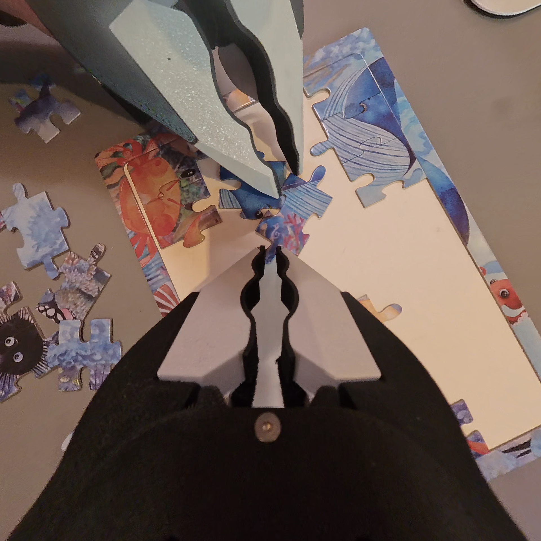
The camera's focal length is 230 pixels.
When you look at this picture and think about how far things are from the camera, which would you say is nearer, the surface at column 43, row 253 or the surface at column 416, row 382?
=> surface at column 416, row 382
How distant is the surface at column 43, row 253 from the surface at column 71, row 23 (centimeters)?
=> 15.1
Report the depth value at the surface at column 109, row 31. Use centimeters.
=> 7.2
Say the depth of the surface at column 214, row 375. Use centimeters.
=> 6.4
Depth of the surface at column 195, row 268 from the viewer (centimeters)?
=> 15.8
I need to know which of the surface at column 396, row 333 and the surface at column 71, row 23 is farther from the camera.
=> surface at column 396, row 333
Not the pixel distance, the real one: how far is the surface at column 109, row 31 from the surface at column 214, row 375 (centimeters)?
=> 11.2
